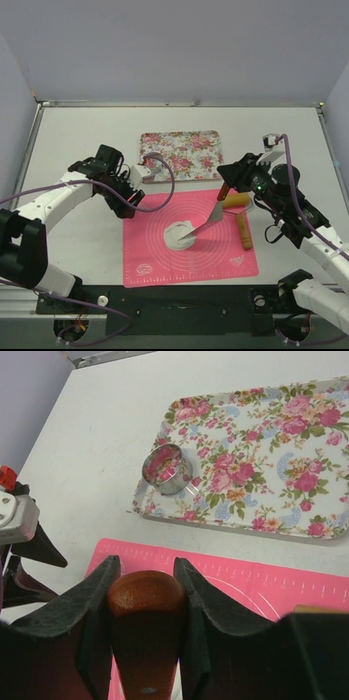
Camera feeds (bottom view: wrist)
1. For this image, determine the depth of the surface at x=33, y=596. Report lengths in millimetres. Tell me briefly.
381 millimeters.
2. For this image, determine the depth of the tray @ x=297, y=431. Report lengths in millimetres. Tell me briefly.
412 millimeters.
3. For this image, determine the depth of the rounded handle @ x=146, y=602. Report lengths in millimetres. Tell me briefly.
98 millimeters.
4. For this image, determine the depth of the surface at x=275, y=404. Report lengths in millimetres. Tell me briefly.
446 millimeters.
5. For this image, determine the depth of the surface at x=37, y=478. Report lengths in millimetres. Tell me briefly.
688 millimeters.
6. For this image, determine the depth of the surface at x=339, y=450. Report lengths in millimetres. Tell me briefly.
376 millimeters.
7. Kindly provide the distance between the tray @ x=297, y=431 and the surface at x=37, y=478. Report lengths in millimetres. Answer in a sentence.
That's roughly 540 millimeters.
